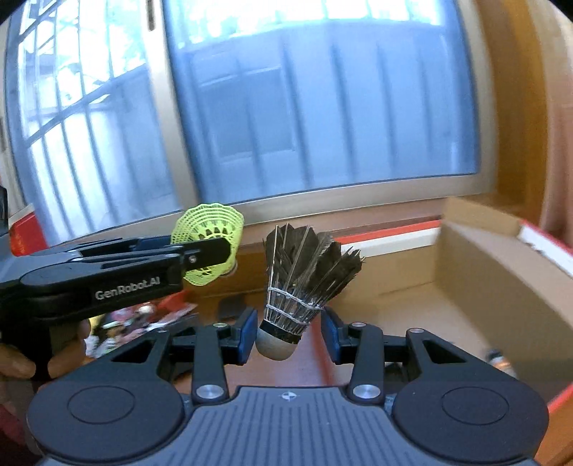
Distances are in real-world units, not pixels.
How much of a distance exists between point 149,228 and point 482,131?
83.5 cm

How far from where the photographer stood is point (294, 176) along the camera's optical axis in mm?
547

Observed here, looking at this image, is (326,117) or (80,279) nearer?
(80,279)

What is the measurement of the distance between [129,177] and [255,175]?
1.308 ft

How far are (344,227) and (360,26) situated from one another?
0.429 m

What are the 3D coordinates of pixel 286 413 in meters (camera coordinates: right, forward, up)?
(-0.001, 0.050, -0.035)

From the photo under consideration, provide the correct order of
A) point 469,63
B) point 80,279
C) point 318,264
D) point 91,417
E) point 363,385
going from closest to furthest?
1. point 91,417
2. point 363,385
3. point 80,279
4. point 318,264
5. point 469,63

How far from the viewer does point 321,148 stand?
523 millimetres

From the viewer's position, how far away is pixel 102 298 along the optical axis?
9.3 centimetres

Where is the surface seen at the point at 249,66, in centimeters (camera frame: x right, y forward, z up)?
(-7.9, 43.7, 36.7)

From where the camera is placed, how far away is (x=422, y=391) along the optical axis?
5.3 centimetres

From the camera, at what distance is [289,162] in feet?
1.754

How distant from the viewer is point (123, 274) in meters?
0.101

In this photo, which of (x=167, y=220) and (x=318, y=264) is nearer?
(x=318, y=264)

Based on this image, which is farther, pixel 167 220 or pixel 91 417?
pixel 167 220

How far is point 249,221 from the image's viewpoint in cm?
55.5

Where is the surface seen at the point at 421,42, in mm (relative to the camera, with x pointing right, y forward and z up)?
(286, 391, 450)

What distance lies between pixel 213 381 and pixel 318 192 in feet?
1.641

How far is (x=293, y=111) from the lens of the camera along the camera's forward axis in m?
0.485

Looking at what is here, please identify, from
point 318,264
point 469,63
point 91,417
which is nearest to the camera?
point 91,417

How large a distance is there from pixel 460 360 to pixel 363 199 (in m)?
0.503

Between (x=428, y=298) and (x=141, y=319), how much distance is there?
1.659ft

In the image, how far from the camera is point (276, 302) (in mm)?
135
